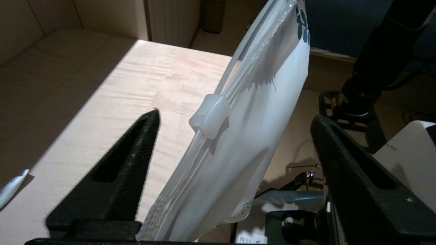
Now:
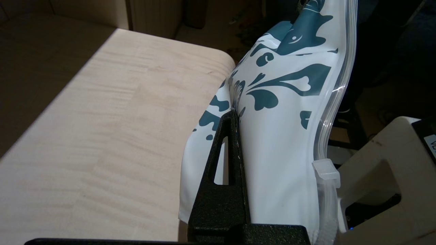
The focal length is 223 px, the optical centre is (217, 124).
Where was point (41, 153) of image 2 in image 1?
[71, 155]
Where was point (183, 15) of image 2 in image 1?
[200, 20]
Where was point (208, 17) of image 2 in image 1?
[225, 21]
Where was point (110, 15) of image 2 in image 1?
[132, 27]
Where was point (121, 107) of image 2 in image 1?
[141, 113]
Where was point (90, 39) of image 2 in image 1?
[113, 51]
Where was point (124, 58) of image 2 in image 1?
[144, 67]
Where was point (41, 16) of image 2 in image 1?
[72, 31]
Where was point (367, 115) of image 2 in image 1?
[391, 118]
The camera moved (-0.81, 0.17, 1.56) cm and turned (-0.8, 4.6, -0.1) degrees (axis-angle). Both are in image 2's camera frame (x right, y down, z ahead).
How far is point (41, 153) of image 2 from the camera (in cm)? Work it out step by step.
Match in image 1: (71, 155)
Lens distortion: small
With the camera's turn undone = (71, 155) rotated by (0.8, -4.6, 0.1) degrees = (44, 153)
Disparity in x = 44 - 41 = 3 px, too small to triangulate
Depth ≈ 21.4 cm
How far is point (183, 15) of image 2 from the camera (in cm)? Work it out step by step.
Match in image 1: (200, 20)
Lens distortion: small
With the camera's turn undone = (200, 20) rotated by (0.8, -4.6, 0.1) degrees = (182, 15)
Disparity in x = 182 - 183 = -1 px, too small to triangulate
Depth ≈ 187.0 cm
